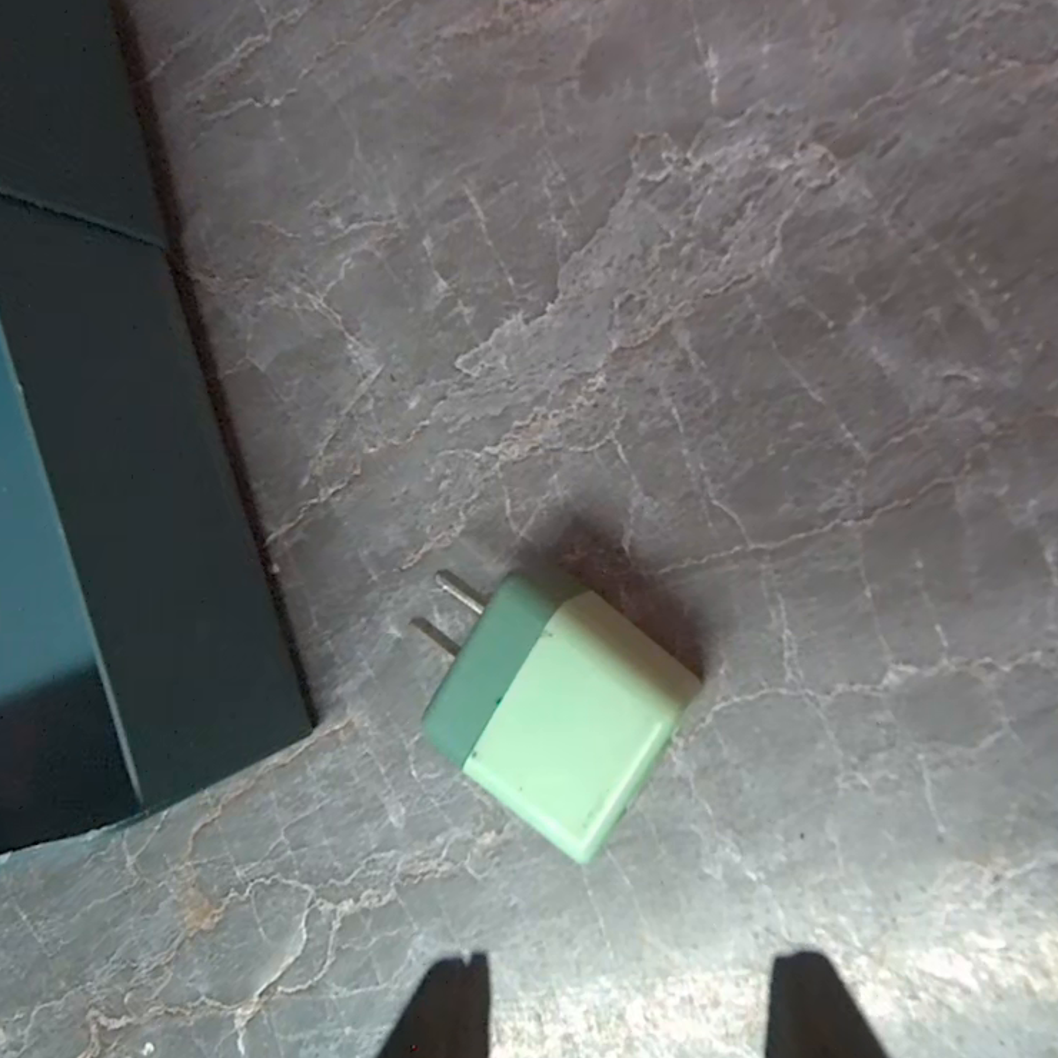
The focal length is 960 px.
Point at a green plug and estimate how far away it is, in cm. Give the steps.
Pixel: (556, 732)
Opposite edges: (470, 777), (605, 601)
Size in pixels = √((605 − 470)² + (777 − 601)²) = 222 px
Actual size ≈ 4.4 cm
Distance = focal length × actual size / size in pixels = 960 × 4.4 / 222 = 19.0 cm
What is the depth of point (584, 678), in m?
0.19
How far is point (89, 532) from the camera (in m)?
0.19
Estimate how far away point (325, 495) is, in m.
0.24
